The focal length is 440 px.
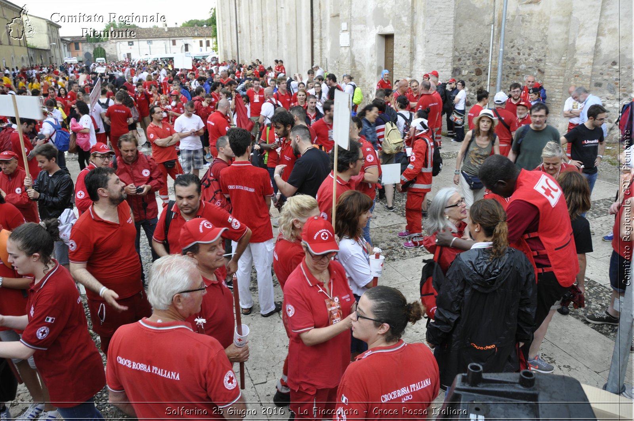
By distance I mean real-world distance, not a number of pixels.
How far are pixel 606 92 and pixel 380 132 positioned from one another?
877 centimetres

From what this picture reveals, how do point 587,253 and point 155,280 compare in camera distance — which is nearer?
point 155,280

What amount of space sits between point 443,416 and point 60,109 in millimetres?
13633

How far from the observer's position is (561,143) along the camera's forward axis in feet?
23.0

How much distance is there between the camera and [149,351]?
216cm

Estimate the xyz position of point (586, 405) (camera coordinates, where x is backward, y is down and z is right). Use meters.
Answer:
(-1.39, 0.62, 0.85)

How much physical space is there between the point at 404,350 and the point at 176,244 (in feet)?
8.34

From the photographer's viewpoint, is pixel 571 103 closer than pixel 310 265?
No

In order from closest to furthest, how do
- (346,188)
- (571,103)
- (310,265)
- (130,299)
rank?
(310,265)
(130,299)
(346,188)
(571,103)

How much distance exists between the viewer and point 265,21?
36.4 metres

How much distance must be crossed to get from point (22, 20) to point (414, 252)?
7077mm

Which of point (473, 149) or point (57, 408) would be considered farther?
point (473, 149)

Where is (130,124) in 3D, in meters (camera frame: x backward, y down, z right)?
(-11.99, -2.35, -5.09)

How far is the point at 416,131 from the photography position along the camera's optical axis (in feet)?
23.5

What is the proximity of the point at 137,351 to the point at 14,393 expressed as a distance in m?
2.26

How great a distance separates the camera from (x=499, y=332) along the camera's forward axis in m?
3.05

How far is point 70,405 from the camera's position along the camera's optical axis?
3109 millimetres

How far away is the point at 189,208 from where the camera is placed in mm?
4047

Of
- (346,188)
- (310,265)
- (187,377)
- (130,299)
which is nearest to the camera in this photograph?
(187,377)

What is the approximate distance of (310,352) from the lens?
287 centimetres

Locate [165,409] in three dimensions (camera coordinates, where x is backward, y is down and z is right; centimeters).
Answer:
(-218, 99, -75)

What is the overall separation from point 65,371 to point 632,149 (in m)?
6.29

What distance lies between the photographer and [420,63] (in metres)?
16.1
